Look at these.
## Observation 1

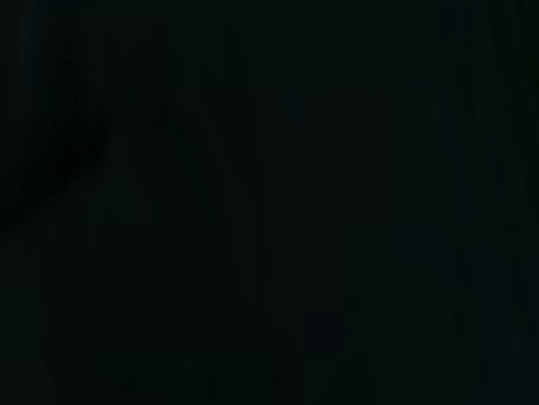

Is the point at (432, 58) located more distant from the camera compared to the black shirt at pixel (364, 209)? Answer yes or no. Yes
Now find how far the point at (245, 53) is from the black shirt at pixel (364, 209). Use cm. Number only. 6.0
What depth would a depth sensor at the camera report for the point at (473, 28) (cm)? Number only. 49.1
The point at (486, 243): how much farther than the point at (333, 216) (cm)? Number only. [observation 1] 6.0
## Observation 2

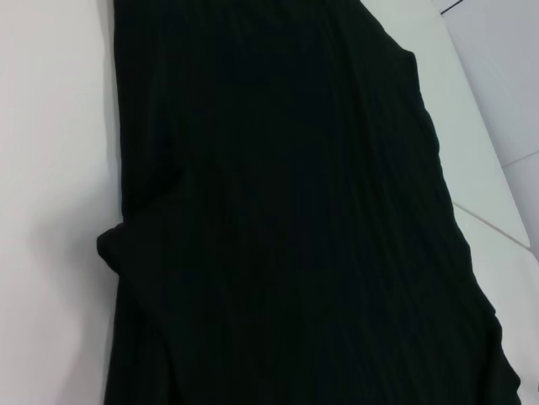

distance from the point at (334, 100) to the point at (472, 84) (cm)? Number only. 66.6
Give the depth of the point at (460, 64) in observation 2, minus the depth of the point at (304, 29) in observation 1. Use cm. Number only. 65.9
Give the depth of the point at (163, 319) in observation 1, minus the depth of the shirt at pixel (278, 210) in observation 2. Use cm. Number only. -6.3
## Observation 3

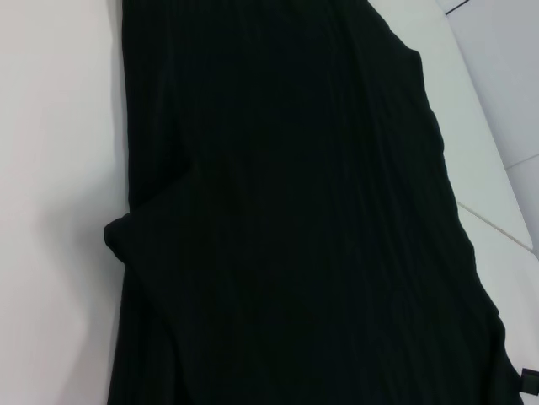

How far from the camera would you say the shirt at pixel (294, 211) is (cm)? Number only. 36.1
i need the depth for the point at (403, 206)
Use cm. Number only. 51.0
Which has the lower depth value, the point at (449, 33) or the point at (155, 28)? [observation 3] point at (155, 28)
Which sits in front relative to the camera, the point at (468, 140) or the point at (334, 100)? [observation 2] point at (334, 100)
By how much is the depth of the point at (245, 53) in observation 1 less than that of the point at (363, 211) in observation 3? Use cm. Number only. 7.4
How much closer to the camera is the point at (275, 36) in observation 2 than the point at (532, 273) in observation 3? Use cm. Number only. 34.5
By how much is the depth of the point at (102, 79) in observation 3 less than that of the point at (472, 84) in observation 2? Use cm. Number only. 77.3
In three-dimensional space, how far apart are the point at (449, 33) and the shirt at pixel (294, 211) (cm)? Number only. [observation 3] 87.4
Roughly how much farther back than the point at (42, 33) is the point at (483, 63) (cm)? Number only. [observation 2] 77.1
